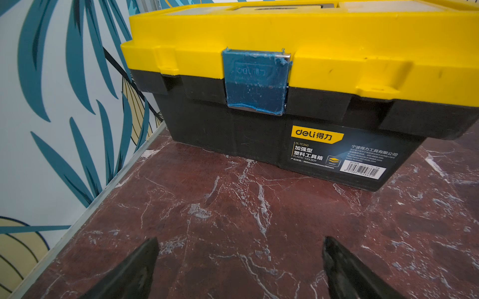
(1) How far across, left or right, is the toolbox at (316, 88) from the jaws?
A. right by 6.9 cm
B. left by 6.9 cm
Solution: A. right by 6.9 cm
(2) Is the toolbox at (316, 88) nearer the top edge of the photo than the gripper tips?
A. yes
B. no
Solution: A. yes
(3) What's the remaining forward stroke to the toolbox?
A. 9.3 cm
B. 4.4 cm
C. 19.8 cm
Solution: A. 9.3 cm
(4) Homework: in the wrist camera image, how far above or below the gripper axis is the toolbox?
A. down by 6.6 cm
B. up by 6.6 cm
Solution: B. up by 6.6 cm
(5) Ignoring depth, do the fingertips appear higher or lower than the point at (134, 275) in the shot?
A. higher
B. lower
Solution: A. higher
